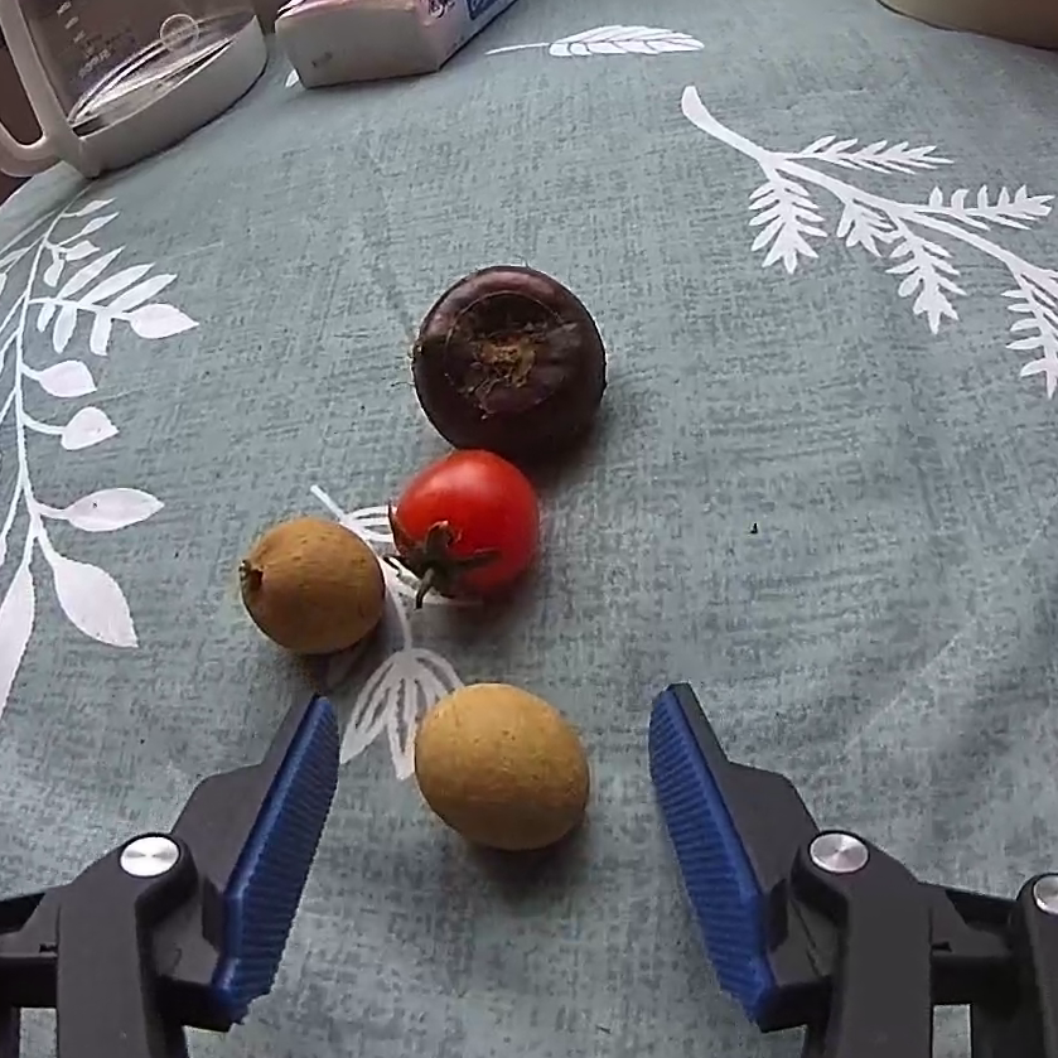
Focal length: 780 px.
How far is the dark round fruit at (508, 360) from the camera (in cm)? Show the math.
Actual size ≈ 4.0 cm
Edges: (418, 338), (604, 384)
Apparent size = √((604 - 418)² + (384 - 338)²) = 192 px
Depth = focal length × actual size / apparent size = 780 × 4.0 / 192 = 16.2 cm
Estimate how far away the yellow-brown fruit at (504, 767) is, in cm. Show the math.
Actual size ≈ 2.6 cm
Edges: (415, 767), (588, 767)
Apparent size = 588 - 415 = 173 px
Depth = focal length × actual size / apparent size = 780 × 2.6 / 173 = 11.7 cm
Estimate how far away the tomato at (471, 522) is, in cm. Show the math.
Actual size ≈ 2.7 cm
Edges: (392, 528), (538, 518)
Apparent size = √((538 - 392)² + (528 - 518)²) = 146 px
Depth = focal length × actual size / apparent size = 780 × 2.7 / 146 = 14.4 cm
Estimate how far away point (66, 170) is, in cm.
44.7
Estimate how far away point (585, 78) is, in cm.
27.1
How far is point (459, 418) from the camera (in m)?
0.161
